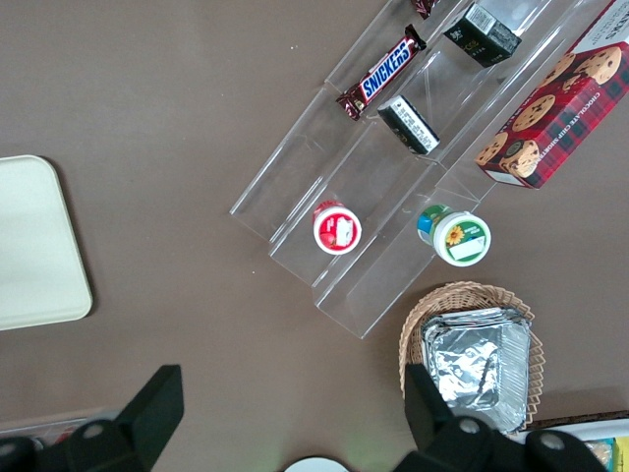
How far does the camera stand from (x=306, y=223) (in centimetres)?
58.0

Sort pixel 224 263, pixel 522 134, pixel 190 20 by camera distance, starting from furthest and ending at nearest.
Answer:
pixel 224 263 → pixel 190 20 → pixel 522 134

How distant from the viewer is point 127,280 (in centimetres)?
60.0

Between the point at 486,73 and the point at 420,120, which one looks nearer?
the point at 420,120

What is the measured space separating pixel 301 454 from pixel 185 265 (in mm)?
388

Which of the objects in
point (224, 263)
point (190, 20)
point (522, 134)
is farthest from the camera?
point (224, 263)

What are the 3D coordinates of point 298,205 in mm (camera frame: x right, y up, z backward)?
(-33, 42, -588)

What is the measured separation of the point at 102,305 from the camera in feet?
1.992

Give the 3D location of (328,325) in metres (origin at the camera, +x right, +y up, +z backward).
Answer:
(0.013, -0.152, -0.637)

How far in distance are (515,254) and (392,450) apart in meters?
0.408

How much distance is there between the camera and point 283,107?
0.556 metres

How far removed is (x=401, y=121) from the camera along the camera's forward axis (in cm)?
40.8

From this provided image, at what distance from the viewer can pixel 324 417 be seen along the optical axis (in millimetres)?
671

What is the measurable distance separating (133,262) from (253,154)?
0.806 feet

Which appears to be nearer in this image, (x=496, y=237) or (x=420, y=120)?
(x=420, y=120)

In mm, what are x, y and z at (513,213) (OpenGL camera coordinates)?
(300, 30, -609)

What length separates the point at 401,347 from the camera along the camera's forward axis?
0.598 meters

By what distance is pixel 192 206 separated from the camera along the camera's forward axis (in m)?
0.579

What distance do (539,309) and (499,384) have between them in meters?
0.145

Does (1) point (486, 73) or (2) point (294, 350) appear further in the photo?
(2) point (294, 350)

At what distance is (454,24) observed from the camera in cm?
41.8

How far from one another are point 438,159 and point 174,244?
400 mm

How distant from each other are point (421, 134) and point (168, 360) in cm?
54.0
